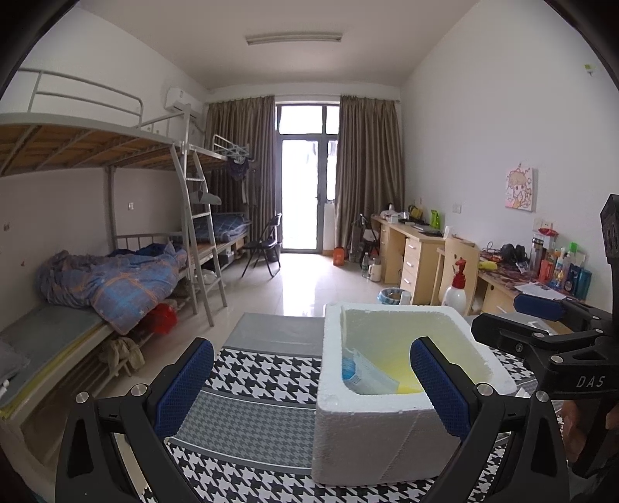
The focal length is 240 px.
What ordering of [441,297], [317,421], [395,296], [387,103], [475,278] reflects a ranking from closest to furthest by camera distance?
[317,421], [475,278], [441,297], [395,296], [387,103]

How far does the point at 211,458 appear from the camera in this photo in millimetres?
208

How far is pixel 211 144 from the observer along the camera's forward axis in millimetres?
3375

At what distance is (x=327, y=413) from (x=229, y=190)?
398.2 cm

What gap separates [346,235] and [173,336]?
2.884 metres

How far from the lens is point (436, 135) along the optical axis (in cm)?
224.8

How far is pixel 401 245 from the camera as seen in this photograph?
2540mm

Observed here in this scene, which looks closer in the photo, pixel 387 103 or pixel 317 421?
pixel 317 421

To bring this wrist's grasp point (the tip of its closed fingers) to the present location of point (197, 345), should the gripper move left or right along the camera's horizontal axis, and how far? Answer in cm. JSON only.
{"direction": "left", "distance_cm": 5.1}

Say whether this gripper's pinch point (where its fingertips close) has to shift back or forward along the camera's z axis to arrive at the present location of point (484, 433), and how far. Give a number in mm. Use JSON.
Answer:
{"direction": "back", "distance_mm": 88}

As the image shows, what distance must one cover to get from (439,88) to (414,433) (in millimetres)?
3203

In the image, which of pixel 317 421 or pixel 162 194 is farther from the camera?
pixel 162 194

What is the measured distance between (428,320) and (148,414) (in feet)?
0.993

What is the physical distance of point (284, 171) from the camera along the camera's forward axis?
371.6cm

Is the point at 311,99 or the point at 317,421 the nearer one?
the point at 317,421

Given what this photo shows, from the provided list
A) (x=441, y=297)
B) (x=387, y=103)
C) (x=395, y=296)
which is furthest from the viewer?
(x=387, y=103)

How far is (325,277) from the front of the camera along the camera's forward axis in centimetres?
297.8

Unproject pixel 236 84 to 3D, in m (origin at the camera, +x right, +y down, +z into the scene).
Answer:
(-1.310, -3.208, 3.060)

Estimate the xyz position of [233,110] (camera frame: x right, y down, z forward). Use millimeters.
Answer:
(-1323, -2670, 3210)

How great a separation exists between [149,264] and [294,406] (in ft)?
4.507

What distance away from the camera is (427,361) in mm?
88

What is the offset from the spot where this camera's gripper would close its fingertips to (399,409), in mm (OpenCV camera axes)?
(61, 61, 5)

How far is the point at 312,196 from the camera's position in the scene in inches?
151.01

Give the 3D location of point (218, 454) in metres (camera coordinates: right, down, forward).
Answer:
(-0.117, 0.233, 0.216)

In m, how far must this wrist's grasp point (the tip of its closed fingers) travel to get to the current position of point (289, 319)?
0.446

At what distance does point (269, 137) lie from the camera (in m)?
3.369

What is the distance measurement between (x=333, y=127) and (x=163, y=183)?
2781mm
